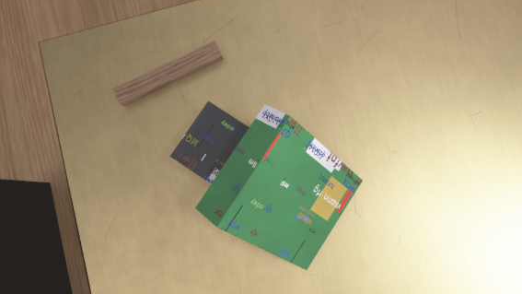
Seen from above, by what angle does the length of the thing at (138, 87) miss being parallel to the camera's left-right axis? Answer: 26°
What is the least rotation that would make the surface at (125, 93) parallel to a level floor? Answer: 0°
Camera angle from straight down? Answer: 8°
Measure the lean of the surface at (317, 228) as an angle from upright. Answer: 40°
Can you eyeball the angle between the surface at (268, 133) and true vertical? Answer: 50°
